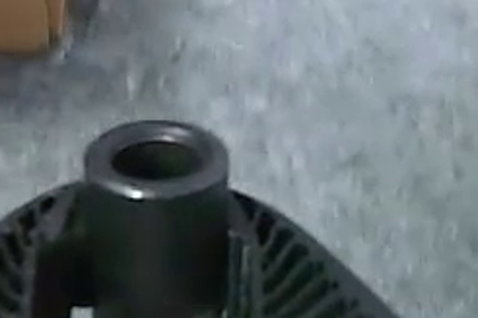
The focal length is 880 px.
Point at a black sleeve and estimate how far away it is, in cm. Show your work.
Pixel: (156, 291)
Endpoints: (92, 263), (228, 263)
Size in the image = 228 - 92 = 136 px
Actual size ≈ 1.9 cm
Depth = focal length · actual size / size in the image = 880 · 1.9 / 136 = 12.3 cm
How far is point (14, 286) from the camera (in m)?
0.108
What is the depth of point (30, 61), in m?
0.323
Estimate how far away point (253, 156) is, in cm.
31.5
